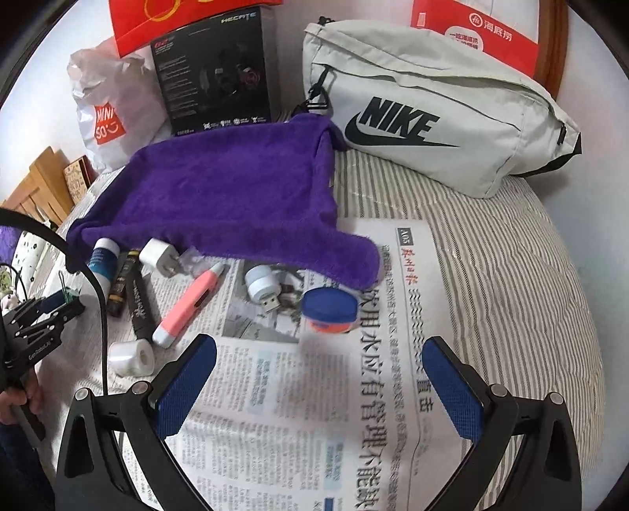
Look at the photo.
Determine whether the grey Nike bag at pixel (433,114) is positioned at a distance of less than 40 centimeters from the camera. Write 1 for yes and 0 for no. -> 1
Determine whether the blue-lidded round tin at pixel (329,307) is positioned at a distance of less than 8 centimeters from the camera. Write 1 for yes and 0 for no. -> 0
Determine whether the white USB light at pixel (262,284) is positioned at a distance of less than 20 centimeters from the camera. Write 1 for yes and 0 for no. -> 1
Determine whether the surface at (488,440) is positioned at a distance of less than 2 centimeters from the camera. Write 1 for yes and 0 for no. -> 0
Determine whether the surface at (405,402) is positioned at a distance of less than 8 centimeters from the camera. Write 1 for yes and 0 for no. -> 0
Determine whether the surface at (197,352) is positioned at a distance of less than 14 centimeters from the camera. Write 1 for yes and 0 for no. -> 1
